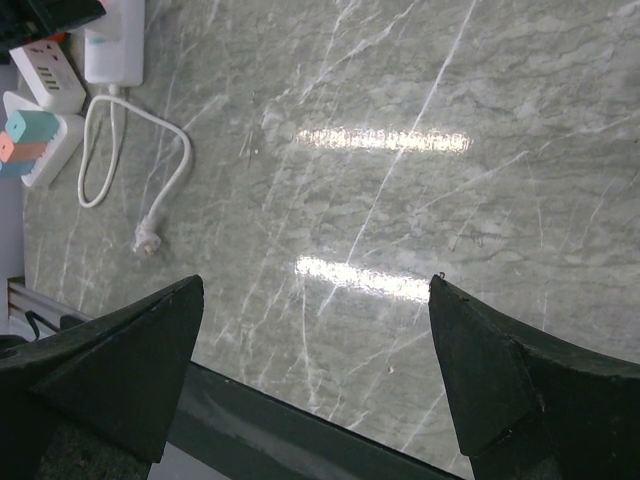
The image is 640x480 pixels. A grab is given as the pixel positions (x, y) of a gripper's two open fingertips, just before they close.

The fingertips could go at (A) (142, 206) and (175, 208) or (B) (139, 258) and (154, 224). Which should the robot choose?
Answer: B

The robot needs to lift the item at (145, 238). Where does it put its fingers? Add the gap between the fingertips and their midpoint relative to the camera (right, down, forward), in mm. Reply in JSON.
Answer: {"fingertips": [[141, 268], [154, 214]], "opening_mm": 77, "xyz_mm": [-225, 6, 491]}

